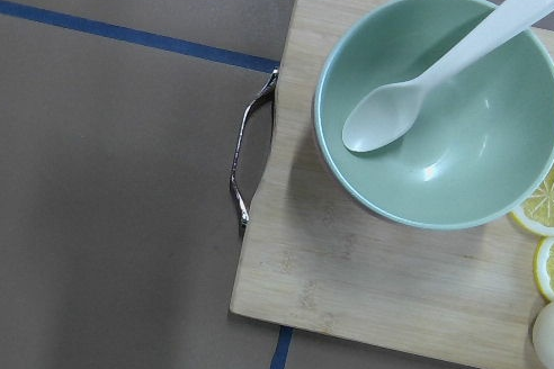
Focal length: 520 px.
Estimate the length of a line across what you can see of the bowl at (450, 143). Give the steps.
Physical span ≈ 13.5 cm
Opposite edges: (340, 41), (537, 184)
Apparent span = √((537 - 340)² + (184 - 41)²) = 243 px
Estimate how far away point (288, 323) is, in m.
0.36
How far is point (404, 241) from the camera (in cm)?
36.1
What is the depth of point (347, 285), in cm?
36.0
